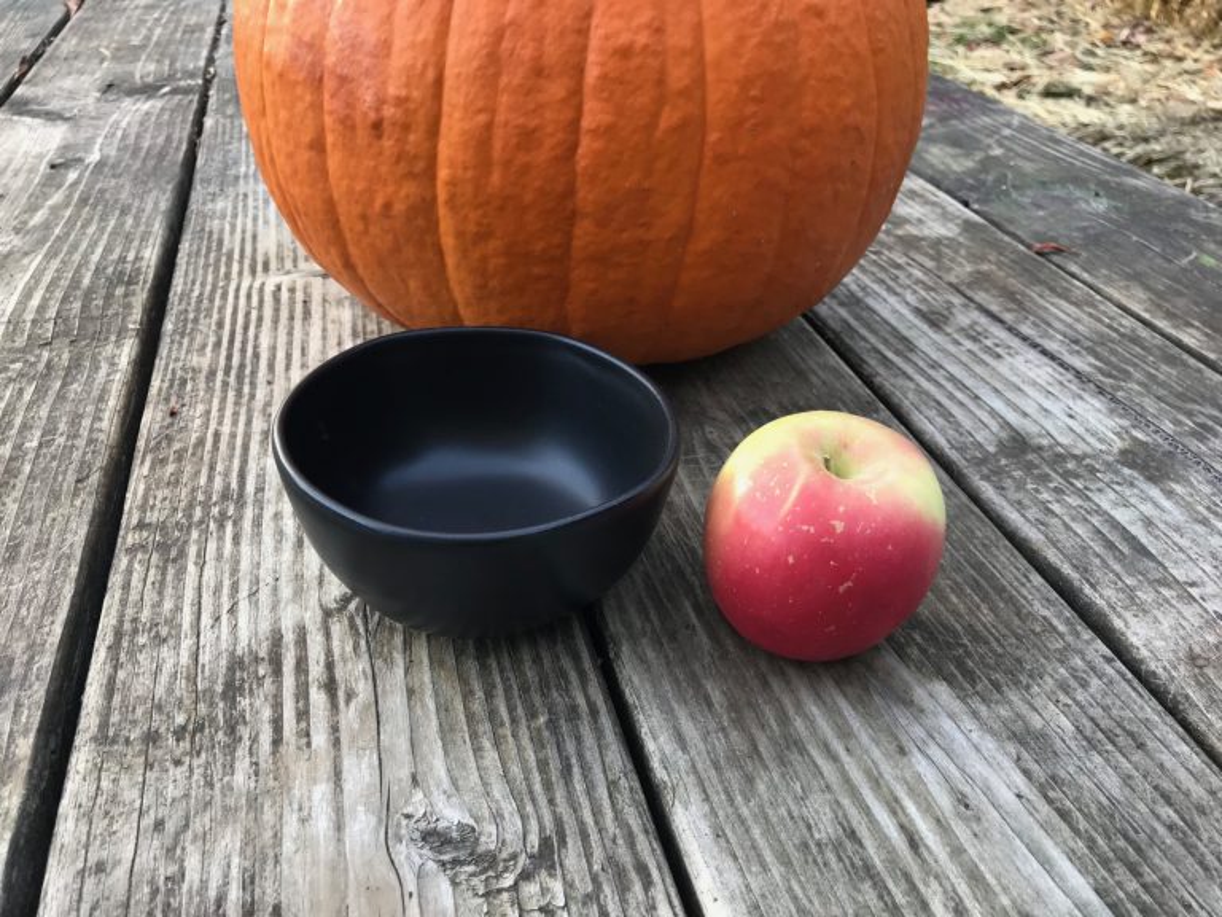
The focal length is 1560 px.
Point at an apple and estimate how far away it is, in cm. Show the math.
Location: (823, 535)
Opposite edges: (756, 643), (887, 427)
Size in the image = √((887 - 756)² + (643 - 427)²) = 253 px
Actual size ≈ 7.7 cm
Depth = focal length × actual size / size in the image = 1560 × 7.7 / 253 = 47.5 cm
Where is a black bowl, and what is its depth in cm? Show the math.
Location: (476, 475)
Opposite edges: (279, 468), (673, 475)
Size in the image = √((673 - 279)² + (475 - 468)²) = 394 px
Actual size ≈ 13.6 cm
Depth = focal length × actual size / size in the image = 1560 × 13.6 / 394 = 53.8 cm
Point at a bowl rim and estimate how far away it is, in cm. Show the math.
Location: (473, 535)
Opposite edges: (272, 440), (677, 430)
Size in the image = √((677 - 272)² + (440 - 430)²) = 405 px
Actual size ≈ 12.0 cm
Depth = focal length × actual size / size in the image = 1560 × 12.0 / 405 = 46.2 cm
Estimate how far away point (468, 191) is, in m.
0.560
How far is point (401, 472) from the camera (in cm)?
55.5
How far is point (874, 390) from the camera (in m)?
0.645
